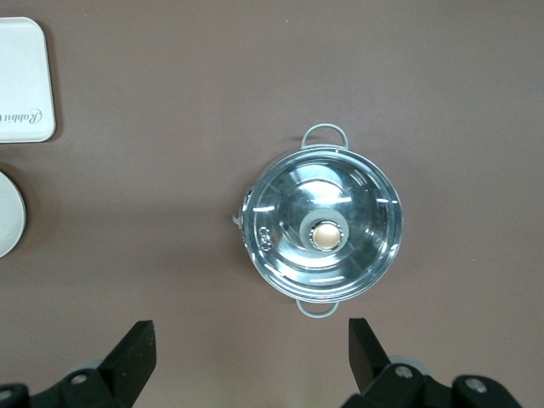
> Set the gripper width for the cooking pot @ (320, 218): how wide is it?
(A) 43.1cm (B) 23.8cm
(B) 23.8cm
